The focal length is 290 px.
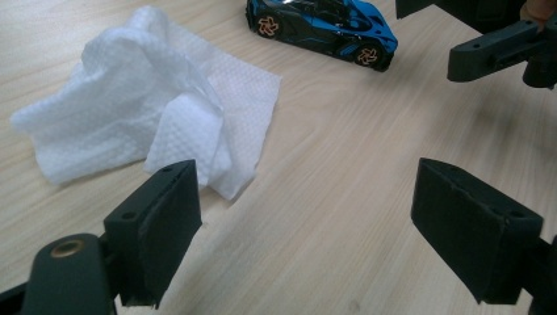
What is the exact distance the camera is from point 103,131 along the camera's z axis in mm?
150

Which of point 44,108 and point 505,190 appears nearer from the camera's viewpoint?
point 44,108

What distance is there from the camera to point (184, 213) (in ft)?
0.271

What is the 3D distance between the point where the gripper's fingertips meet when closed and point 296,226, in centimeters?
5.3

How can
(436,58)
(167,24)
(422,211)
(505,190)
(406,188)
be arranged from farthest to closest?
(436,58), (505,190), (406,188), (167,24), (422,211)

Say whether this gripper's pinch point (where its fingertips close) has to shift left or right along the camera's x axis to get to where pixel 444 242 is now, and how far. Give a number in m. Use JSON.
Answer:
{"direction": "right", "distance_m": 0.035}

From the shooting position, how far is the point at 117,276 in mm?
60

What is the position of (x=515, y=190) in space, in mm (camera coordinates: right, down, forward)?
(184, 26, 219)

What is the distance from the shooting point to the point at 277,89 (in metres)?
0.209

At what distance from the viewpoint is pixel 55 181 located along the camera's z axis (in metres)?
0.133

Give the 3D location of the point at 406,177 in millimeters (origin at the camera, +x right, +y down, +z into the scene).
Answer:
(89, 14, 197)

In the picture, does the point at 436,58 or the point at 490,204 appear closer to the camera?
the point at 490,204

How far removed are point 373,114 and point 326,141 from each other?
0.055 meters

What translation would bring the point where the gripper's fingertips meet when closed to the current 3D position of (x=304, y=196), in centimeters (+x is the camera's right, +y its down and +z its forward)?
(0.5, 1.5, 5.5)

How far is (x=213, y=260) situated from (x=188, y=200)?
0.064 metres

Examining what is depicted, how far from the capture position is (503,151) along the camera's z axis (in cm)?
24.3

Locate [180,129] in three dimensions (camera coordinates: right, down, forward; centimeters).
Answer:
(-4.8, -1.4, 13.8)

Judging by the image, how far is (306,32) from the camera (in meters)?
0.236

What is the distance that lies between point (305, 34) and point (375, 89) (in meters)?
0.075

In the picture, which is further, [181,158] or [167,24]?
[167,24]

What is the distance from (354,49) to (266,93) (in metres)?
0.098

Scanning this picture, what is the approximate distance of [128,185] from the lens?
0.146m

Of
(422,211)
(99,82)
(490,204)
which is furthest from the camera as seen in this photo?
(99,82)

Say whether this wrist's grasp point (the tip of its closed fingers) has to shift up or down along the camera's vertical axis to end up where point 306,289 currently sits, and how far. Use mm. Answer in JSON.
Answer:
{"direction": "down", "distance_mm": 58}

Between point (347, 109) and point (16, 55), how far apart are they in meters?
0.218

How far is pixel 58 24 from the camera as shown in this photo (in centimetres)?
19.2

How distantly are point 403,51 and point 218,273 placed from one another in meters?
0.274
